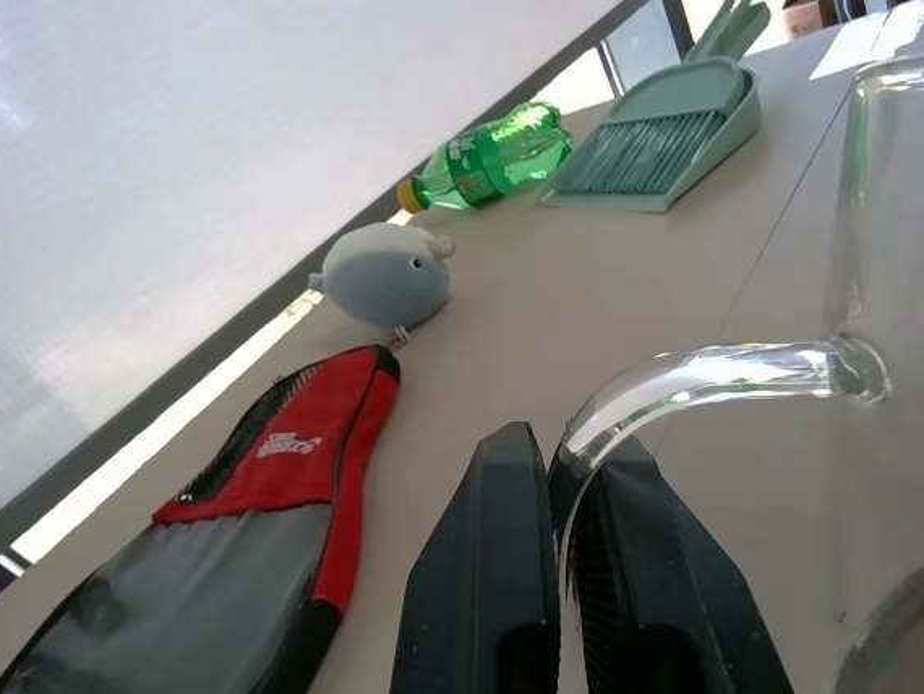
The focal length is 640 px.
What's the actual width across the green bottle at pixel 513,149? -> 6.1 cm.
